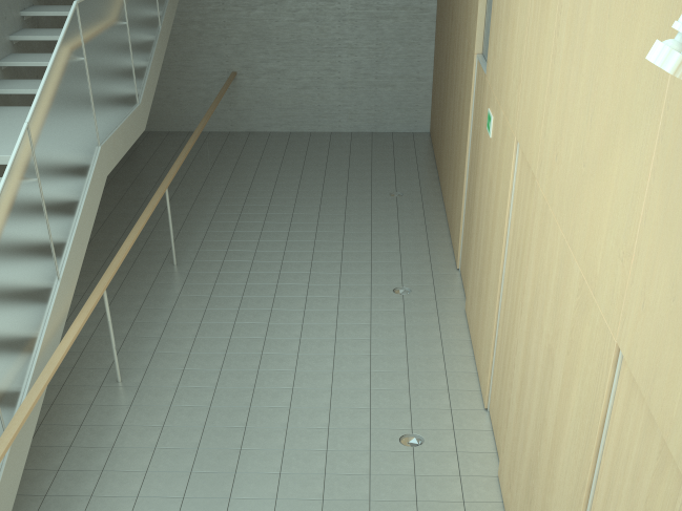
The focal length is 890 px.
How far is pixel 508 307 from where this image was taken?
6.47m

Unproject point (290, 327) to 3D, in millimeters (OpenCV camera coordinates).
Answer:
(-473, 658, 8618)

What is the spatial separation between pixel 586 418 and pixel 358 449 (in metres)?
2.97

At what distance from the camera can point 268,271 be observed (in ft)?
32.7

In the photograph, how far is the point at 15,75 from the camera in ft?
34.4

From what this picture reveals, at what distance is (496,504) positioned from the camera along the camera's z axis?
5.91 metres

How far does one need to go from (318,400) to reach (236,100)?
8.96 m

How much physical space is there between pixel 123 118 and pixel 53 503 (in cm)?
398

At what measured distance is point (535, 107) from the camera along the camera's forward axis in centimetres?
574

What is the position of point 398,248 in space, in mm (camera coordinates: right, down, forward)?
(650, -63, 10613)

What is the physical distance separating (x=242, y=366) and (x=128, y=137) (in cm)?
241

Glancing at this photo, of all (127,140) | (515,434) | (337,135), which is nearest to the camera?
(515,434)

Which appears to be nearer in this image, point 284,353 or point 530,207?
point 530,207

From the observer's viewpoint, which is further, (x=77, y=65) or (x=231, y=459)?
(x=77, y=65)

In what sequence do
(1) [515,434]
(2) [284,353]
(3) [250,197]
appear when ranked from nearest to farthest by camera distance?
(1) [515,434], (2) [284,353], (3) [250,197]

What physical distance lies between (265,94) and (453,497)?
34.2ft

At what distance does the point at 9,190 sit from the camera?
5.88 metres

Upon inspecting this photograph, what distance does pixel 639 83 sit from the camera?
140 inches

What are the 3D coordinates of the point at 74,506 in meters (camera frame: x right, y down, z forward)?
(-1.83, 1.64, 5.90)

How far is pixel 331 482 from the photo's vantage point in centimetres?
617

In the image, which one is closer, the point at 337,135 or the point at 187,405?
the point at 187,405

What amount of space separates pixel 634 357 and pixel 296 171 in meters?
10.5

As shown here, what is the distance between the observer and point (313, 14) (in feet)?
49.3
